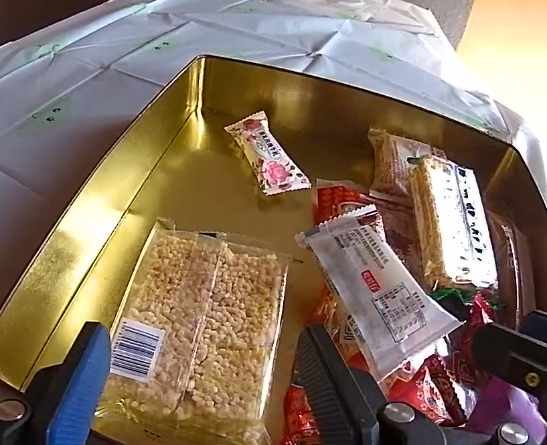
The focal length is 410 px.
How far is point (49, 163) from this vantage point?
0.266 metres

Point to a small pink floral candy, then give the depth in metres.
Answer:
(268, 154), 0.285 metres

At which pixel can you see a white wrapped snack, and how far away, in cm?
(380, 290), 19.4 cm

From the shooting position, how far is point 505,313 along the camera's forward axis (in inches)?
8.38

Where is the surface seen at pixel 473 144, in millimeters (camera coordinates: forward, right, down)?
(309, 168, -63)

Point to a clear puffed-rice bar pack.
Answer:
(199, 324)

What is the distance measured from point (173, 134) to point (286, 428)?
0.218m

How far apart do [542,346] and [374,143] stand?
0.756 ft

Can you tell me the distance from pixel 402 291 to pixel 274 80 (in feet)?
0.641

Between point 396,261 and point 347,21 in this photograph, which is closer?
point 396,261

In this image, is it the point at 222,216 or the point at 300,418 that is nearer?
the point at 300,418

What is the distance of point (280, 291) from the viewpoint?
20.2 centimetres

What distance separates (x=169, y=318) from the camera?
0.178m

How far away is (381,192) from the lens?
0.894 feet

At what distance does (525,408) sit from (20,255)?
28.4 centimetres

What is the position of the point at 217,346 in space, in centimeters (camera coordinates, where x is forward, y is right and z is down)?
(17.5, -2.4, 5.5)

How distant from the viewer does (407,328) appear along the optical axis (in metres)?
0.180

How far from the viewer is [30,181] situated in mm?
250

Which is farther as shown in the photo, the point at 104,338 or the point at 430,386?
the point at 430,386

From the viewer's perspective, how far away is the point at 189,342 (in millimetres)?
172
